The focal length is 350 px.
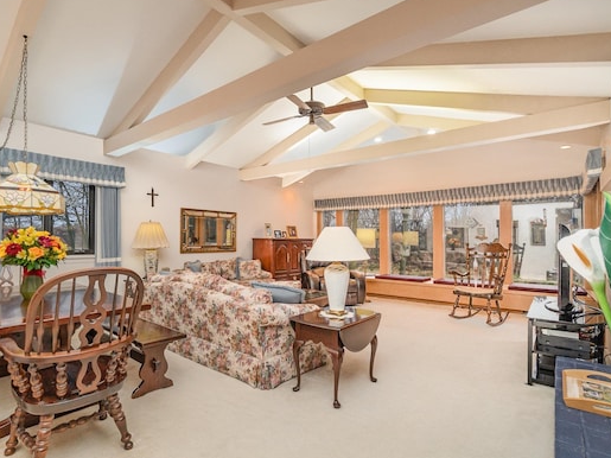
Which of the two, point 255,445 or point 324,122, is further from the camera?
point 324,122

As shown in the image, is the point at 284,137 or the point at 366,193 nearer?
the point at 284,137

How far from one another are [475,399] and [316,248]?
168cm

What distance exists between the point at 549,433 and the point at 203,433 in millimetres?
2178

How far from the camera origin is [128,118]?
4681mm

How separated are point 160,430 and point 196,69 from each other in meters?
3.89

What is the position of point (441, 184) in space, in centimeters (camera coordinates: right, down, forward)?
(267, -87, 710)

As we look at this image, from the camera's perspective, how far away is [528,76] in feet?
11.9

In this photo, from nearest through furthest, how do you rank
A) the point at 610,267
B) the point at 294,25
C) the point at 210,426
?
the point at 610,267
the point at 210,426
the point at 294,25

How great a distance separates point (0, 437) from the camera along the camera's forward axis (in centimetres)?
200

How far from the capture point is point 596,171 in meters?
3.66

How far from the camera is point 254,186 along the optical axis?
7.63 m

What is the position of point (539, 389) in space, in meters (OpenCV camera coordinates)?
(1.89, 1.31, 2.95)

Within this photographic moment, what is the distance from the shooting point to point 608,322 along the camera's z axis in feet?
2.37

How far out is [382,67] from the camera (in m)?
3.56

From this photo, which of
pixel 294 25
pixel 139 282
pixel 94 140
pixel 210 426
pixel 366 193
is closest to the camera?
pixel 139 282

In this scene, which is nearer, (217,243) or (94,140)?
(94,140)

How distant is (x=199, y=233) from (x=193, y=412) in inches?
174

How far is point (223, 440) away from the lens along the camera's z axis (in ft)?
6.80

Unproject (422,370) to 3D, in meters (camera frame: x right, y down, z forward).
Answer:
(1.09, 1.33, 3.32)

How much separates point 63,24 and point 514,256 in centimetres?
728

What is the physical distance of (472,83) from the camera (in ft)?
13.3

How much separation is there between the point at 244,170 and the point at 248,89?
13.6ft
